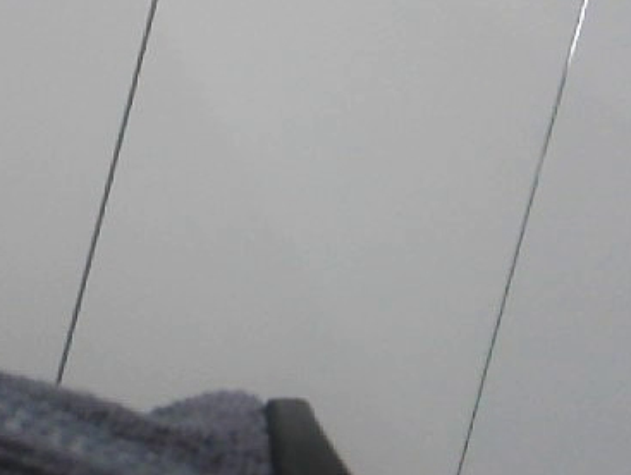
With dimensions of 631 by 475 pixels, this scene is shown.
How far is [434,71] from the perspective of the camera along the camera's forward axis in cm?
75.4

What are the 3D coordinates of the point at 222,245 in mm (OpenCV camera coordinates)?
(-85, 7, 784)

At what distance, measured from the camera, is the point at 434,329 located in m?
0.751

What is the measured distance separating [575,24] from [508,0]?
59 millimetres

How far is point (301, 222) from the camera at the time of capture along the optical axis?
2.531 feet

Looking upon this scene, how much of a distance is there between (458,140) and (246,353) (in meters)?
0.266

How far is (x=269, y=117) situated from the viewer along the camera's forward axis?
0.777m

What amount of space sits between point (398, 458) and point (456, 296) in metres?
0.150

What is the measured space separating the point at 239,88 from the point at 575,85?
11.30 inches

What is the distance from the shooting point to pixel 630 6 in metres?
0.727

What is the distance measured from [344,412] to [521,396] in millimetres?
151

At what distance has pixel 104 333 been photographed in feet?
2.642

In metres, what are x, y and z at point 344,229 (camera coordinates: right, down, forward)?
(0.026, -0.007, 0.765)

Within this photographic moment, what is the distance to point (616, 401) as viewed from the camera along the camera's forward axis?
724 mm

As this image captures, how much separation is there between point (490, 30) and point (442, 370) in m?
0.293

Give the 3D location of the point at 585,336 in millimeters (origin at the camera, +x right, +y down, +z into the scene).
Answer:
(221, 81, 728)

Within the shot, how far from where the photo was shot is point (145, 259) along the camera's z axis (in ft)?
2.614

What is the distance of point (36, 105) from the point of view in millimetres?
814
